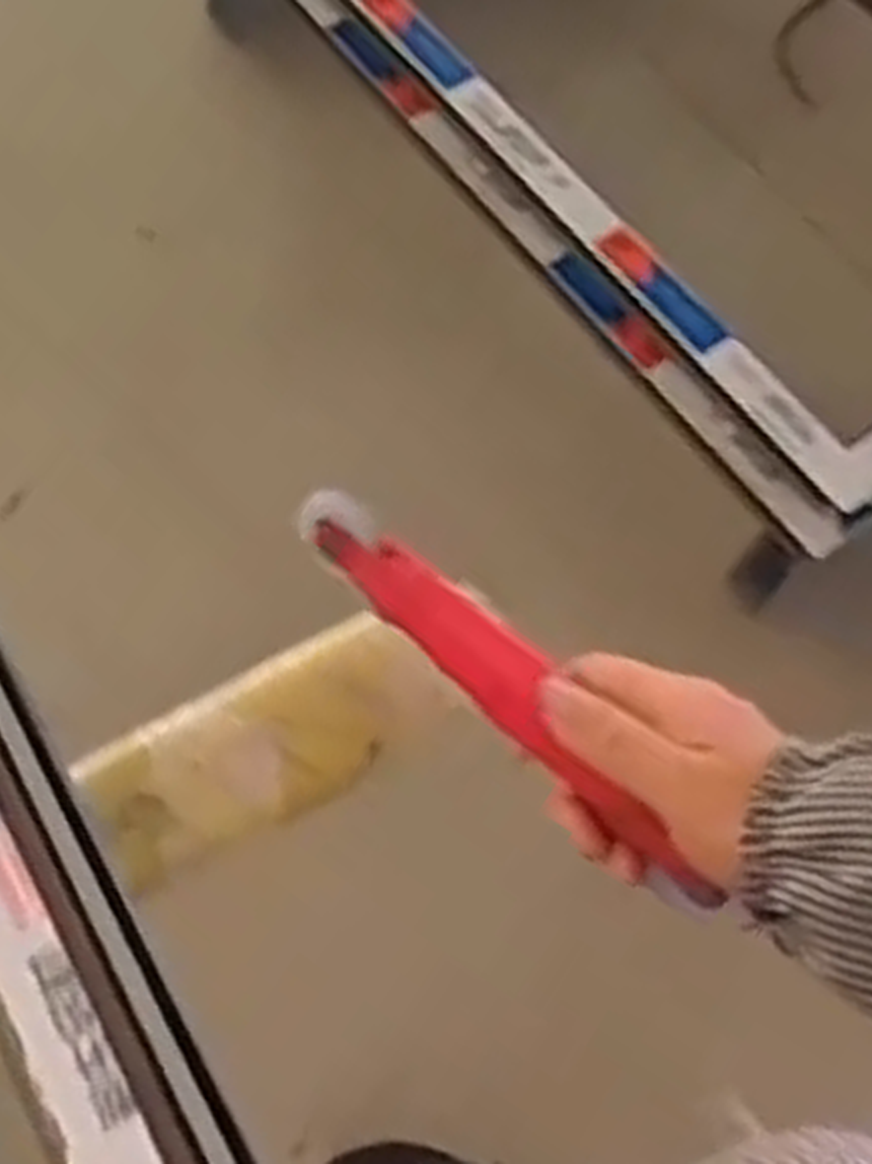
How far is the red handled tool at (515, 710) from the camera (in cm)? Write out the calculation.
Edges: (318, 491), (726, 899)
Real size across the view ≈ 19.2 cm
Apparent size = √((726 - 318)² + (899 - 491)²) = 577 px
Focal length ≈ 1550 px
Depth = focal length × real size / apparent size = 1550 × 19.2 / 577 = 51.6 cm
